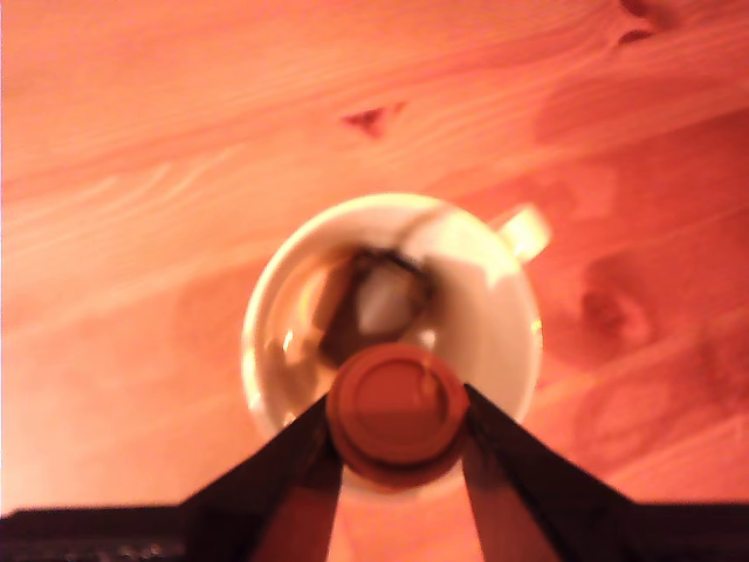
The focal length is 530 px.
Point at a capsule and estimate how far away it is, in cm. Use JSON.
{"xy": [398, 412], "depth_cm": 10.5}
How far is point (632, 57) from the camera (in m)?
0.256
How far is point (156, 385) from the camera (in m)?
0.205
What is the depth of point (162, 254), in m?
0.208
